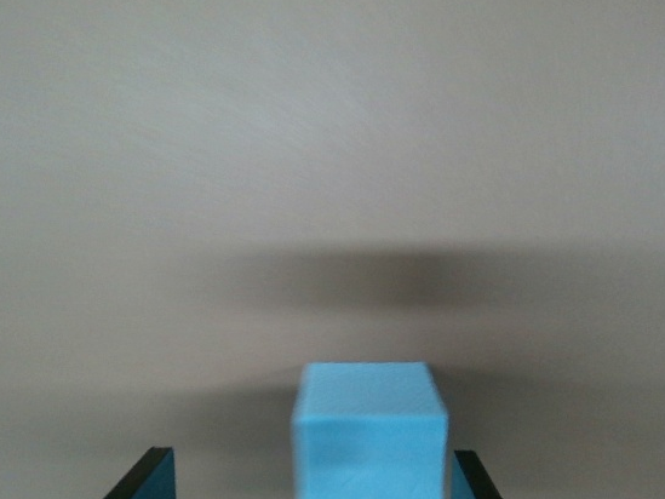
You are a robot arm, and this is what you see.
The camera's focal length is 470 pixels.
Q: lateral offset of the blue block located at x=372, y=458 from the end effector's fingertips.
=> About 2.1 cm to the right, I think.
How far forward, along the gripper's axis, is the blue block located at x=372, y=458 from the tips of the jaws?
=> Looks like 0.7 cm.
